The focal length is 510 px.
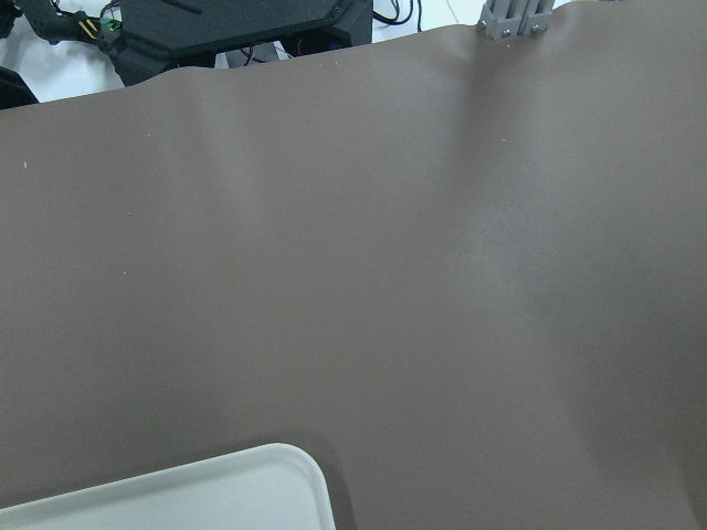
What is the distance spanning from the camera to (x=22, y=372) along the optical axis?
1.252 feet

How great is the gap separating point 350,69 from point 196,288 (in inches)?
10.77

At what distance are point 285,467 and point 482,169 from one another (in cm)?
30.1

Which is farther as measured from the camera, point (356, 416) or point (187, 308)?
point (187, 308)

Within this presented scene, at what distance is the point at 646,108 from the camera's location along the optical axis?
49.9cm

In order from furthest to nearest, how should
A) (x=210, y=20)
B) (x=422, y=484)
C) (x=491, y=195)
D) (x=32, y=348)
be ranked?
(x=210, y=20)
(x=491, y=195)
(x=32, y=348)
(x=422, y=484)

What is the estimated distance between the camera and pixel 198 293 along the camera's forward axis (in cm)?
41.1

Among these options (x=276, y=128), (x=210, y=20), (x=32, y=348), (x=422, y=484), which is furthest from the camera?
(x=210, y=20)

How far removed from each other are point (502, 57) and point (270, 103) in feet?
0.795

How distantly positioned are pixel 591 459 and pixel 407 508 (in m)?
0.133

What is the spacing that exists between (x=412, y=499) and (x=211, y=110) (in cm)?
38.6

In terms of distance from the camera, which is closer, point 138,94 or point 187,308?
point 187,308

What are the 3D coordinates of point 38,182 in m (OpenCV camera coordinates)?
(-0.283, -0.076, 0.458)

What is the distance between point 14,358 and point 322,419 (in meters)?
0.237

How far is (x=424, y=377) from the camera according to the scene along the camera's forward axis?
1.251ft

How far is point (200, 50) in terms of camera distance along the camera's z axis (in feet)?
1.767

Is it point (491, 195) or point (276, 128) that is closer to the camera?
point (491, 195)

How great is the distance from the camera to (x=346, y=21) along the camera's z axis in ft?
1.811

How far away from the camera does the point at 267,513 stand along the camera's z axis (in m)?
0.338

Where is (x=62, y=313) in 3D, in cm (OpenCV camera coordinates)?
(-22.9, 3.5, 40.3)

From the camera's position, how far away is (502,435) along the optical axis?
36.3cm

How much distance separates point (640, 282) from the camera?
1.366 ft

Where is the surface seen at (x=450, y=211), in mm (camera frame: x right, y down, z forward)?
(83, -49, 446)
